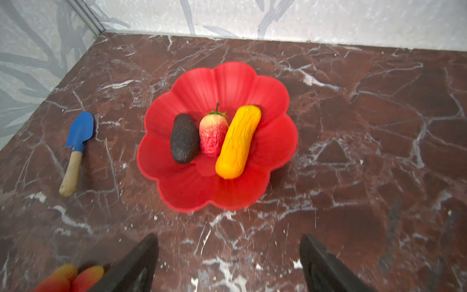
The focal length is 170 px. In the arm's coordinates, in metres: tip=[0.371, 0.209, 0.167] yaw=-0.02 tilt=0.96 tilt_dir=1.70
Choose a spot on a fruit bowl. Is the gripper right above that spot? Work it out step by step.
Fruit bowl: at (192, 187)
Spot straight below the gripper: (248, 238)
Gap right in the picture ≈ -0.081 m
Gap up in the picture ≈ 0.067 m
Picture right, in the arm's axes = (cos(yaw), sin(yaw)) = (cos(-0.02), sin(-0.02)) = (1.000, -0.020)
Picture up, in the arm's axes = (-sin(yaw), cos(yaw)) = (0.020, 1.000)
Move = gap right · picture right + gap up · picture up = -0.081 · (1.000, -0.020) + 0.067 · (0.020, 1.000) = (-0.080, 0.069) m
Goal = tip + move = (0.371, 0.209) + (-0.080, 0.069) = (0.291, 0.278) m
Length of the move = √((-0.080)² + 0.069²) = 0.106 m
Lined up (within 0.02 m)? 0.106 ≥ 0.02, so no
